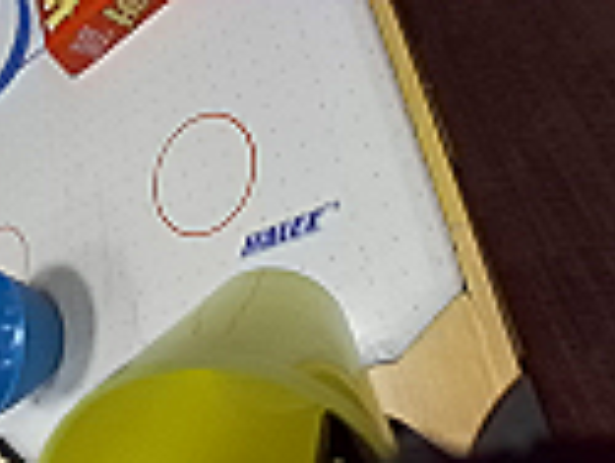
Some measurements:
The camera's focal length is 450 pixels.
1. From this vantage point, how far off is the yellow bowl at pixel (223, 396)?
about 15.3 centimeters
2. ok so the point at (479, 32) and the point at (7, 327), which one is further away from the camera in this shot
the point at (479, 32)
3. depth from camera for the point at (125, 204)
about 46.8 centimeters
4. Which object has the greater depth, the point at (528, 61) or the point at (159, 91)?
the point at (528, 61)
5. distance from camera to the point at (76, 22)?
about 48.1 centimeters
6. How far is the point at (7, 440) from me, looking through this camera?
about 49.0 centimeters
